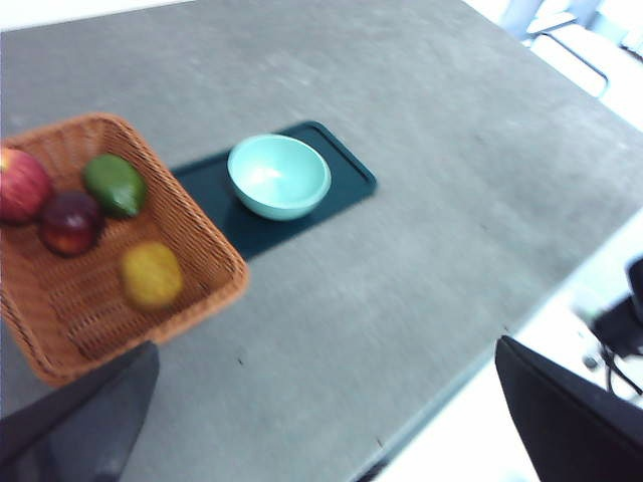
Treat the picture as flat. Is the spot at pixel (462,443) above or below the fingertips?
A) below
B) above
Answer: A
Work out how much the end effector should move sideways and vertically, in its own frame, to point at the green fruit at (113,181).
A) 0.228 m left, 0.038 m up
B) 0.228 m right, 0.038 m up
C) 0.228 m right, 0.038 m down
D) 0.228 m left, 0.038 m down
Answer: D
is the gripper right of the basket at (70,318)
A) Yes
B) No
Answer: A
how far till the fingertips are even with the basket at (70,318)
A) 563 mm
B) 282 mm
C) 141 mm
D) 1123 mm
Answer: B
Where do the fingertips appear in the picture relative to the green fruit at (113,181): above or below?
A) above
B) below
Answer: B
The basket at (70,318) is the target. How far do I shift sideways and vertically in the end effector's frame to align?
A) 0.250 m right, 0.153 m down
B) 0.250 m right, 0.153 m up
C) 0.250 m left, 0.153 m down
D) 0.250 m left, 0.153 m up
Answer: C
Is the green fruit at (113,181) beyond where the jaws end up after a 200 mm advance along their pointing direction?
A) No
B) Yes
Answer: B
